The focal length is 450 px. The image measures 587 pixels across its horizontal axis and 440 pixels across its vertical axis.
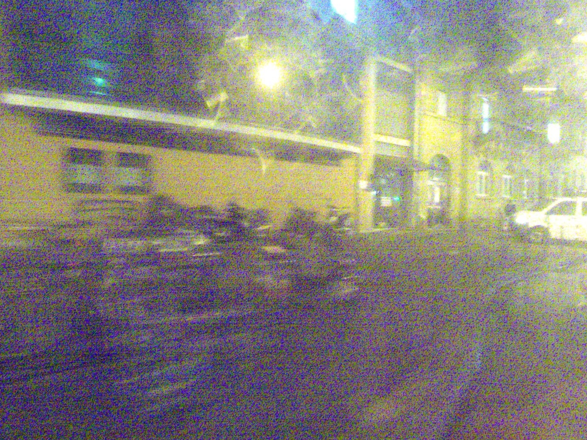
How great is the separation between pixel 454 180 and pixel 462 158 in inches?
51.0

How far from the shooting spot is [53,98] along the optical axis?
941 cm

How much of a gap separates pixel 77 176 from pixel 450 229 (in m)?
14.6

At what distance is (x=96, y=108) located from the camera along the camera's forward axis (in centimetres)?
994

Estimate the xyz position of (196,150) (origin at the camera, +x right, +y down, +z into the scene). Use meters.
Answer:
(-2.80, -1.92, 12.64)

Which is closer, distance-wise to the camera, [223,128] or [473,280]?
[473,280]

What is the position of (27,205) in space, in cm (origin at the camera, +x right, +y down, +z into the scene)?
(-603, -30, 958)

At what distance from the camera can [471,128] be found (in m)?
23.4

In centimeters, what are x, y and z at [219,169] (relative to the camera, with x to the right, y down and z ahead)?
(-224, -146, 1325)

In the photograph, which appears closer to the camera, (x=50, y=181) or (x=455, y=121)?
(x=50, y=181)

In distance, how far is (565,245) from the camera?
1801 cm

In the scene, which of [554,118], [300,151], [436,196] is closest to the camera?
[300,151]

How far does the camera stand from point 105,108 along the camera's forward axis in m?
10.1

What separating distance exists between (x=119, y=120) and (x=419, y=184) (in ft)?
46.4

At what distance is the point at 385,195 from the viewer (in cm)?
1952

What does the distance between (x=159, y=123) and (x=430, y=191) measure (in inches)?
586

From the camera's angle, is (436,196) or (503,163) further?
(503,163)

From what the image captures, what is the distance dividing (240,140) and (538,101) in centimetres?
2495

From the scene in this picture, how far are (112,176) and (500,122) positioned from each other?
22183mm

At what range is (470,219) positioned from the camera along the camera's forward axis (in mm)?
23605

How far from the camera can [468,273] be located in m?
9.57

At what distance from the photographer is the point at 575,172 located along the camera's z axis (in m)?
36.4

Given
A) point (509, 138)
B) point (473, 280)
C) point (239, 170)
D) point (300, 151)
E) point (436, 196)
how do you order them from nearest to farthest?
point (473, 280)
point (239, 170)
point (300, 151)
point (436, 196)
point (509, 138)
